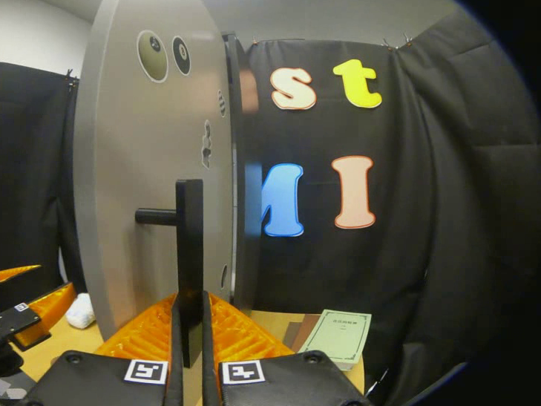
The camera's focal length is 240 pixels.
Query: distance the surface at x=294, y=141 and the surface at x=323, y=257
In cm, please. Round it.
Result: approx 49 cm
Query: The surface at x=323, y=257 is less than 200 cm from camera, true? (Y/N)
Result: Y
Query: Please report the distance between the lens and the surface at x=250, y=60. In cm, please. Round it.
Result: 91 cm from the camera.
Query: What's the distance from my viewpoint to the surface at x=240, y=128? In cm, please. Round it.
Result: Somewhere near 41 cm.
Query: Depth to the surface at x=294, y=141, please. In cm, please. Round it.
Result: Roughly 87 cm from the viewpoint.
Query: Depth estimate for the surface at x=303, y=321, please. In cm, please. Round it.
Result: It's about 68 cm away.
